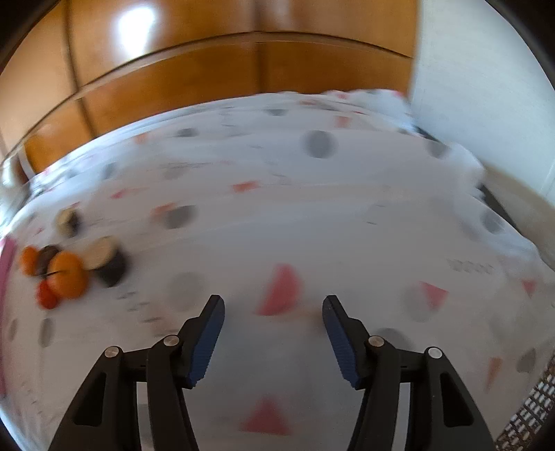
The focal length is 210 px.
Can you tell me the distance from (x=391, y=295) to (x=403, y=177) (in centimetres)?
13.2

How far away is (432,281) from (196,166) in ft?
0.89

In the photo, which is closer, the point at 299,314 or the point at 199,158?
the point at 299,314

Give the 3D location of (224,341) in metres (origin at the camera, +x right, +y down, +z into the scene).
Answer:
(-0.028, 0.059, 0.114)

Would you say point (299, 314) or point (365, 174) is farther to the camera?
point (365, 174)

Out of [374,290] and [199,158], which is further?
[199,158]

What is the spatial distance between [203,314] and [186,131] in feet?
0.89

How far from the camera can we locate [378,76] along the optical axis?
333 mm

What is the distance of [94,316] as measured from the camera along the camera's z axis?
0.12 meters

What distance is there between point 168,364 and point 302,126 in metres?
0.30

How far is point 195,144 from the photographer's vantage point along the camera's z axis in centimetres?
25.1

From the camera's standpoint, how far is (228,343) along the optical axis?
11.3 centimetres

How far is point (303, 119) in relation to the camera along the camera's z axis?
264mm

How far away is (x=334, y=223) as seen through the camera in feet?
0.55

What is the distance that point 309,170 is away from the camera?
0.21 metres

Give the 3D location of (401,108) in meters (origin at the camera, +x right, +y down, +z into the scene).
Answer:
(0.236, -0.243, 0.281)

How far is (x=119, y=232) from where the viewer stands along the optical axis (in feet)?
0.57
